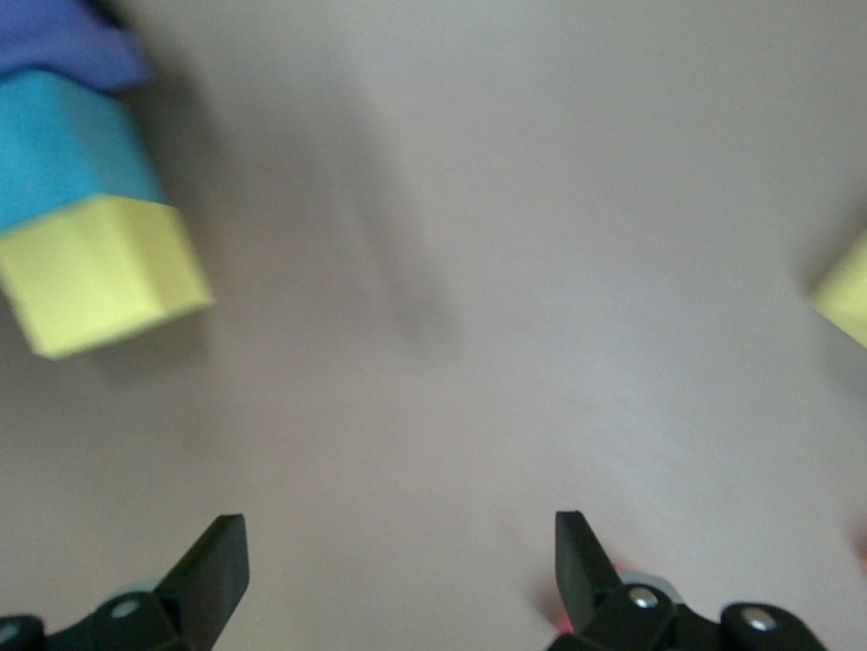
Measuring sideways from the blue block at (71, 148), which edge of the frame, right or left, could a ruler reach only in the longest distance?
right

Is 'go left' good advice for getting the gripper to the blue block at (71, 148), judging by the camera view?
yes

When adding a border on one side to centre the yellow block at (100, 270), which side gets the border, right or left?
left

